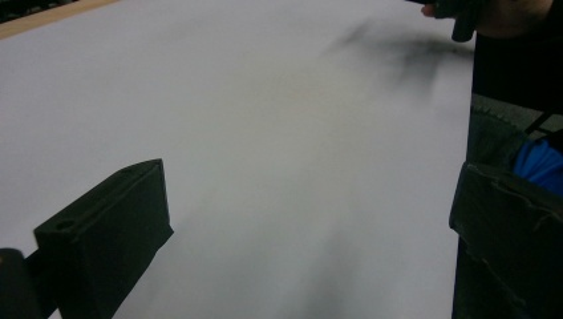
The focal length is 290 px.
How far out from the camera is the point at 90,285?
0.060m

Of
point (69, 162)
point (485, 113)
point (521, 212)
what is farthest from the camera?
point (485, 113)

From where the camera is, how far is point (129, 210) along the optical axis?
7.2 cm

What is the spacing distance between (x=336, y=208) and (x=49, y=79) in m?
0.306

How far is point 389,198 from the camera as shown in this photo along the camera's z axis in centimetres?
21.6

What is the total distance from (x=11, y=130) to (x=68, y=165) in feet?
0.229

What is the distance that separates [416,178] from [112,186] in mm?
219

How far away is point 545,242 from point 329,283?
0.126 metres

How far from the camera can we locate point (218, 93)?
0.954 feet

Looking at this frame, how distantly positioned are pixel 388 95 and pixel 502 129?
152 mm

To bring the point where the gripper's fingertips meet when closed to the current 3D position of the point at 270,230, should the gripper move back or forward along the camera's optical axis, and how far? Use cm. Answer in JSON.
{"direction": "forward", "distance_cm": 7.7}

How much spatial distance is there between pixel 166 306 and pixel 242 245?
5.3 centimetres

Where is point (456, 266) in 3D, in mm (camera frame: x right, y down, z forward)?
(112, 69, 184)

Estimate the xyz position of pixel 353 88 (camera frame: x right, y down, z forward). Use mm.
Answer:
(79, -78, 315)

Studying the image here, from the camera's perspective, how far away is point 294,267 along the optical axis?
0.174m

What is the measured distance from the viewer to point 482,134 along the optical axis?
340 mm

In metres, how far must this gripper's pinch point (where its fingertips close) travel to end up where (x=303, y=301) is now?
0.087

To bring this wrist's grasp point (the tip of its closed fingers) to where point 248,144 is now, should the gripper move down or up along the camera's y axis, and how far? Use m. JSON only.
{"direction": "up", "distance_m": 0.021}

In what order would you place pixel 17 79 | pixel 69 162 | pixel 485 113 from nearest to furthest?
pixel 69 162
pixel 17 79
pixel 485 113

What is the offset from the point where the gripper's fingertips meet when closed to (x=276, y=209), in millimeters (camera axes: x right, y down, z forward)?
(-13, 27, 89)

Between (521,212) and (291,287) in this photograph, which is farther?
(291,287)

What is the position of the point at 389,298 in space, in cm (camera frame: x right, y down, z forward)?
(6.3, 8.0, 16.6)

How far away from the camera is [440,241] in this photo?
194 mm

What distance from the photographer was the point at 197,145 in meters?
0.239

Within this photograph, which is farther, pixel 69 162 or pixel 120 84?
pixel 120 84

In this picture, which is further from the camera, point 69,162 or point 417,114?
point 417,114

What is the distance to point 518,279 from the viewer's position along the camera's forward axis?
0.215 feet
